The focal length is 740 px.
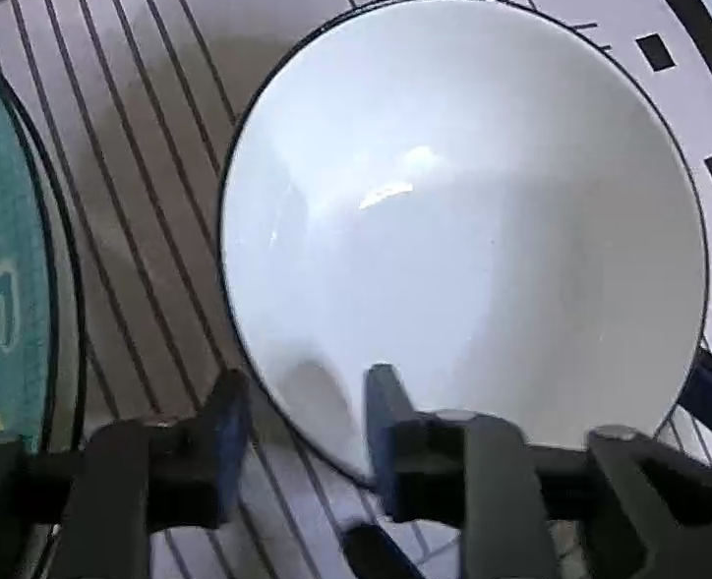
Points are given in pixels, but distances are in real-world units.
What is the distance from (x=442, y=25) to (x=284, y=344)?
8.5 centimetres

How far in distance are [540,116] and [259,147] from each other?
0.248ft

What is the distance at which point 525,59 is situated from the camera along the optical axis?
0.18 metres

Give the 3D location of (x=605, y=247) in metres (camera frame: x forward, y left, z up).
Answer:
(0.186, -0.066, 0.010)

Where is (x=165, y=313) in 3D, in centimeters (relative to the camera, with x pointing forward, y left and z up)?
(18.9, 5.0, -0.7)

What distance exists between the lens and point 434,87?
0.18 meters

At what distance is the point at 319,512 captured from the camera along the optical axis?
0.610 ft

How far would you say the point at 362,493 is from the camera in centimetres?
19.0

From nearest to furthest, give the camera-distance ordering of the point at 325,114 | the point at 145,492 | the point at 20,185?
the point at 145,492, the point at 20,185, the point at 325,114

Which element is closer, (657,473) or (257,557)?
(657,473)

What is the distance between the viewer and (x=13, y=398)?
130 millimetres

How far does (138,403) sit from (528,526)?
0.420 feet

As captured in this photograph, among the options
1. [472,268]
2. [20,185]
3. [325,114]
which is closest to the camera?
[20,185]

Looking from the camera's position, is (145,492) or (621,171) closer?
(145,492)

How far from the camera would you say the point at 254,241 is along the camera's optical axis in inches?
6.44

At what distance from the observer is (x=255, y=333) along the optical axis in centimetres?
15.3

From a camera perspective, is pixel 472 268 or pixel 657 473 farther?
pixel 472 268

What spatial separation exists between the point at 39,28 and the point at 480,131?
0.13m

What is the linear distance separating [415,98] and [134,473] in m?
0.13

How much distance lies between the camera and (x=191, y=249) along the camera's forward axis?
0.640ft

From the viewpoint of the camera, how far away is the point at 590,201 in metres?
0.19

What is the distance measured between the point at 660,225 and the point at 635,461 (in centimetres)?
10.4

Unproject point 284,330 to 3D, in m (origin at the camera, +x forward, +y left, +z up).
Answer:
(0.164, 0.016, -0.009)
